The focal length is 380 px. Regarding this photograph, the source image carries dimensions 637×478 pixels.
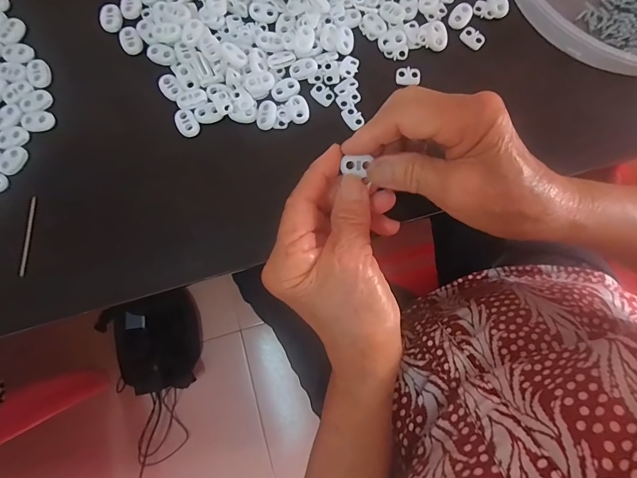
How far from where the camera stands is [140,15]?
0.305 metres

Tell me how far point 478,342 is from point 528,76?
21.8 cm

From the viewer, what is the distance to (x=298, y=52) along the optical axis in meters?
0.285

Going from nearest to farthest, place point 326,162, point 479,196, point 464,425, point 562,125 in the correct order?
point 479,196
point 326,162
point 464,425
point 562,125

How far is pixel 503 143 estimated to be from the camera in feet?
0.575

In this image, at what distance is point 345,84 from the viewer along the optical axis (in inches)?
11.22

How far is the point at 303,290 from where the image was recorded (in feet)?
0.665

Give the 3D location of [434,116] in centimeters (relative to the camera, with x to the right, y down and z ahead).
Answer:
(6.0, -6.3, 18.3)

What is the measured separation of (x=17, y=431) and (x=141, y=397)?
0.259m

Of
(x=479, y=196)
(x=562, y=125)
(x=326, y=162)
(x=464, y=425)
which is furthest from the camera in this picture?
(x=562, y=125)

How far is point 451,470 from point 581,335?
0.141 m

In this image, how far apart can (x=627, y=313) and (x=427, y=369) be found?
172 millimetres

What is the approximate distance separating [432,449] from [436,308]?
149mm

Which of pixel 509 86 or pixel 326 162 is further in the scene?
pixel 509 86

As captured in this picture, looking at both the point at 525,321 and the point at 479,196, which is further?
the point at 525,321

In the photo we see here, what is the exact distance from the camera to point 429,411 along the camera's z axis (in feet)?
0.973

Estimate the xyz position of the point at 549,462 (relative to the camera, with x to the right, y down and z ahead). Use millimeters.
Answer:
(118, 113, 191)

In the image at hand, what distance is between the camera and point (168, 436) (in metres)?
1.044

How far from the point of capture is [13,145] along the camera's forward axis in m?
0.301

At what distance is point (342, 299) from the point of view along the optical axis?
0.200 metres

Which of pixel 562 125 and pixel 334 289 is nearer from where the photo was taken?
pixel 334 289

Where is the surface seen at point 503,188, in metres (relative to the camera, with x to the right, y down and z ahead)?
(0.094, -0.025, 0.181)

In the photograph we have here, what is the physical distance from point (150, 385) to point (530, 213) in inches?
41.38
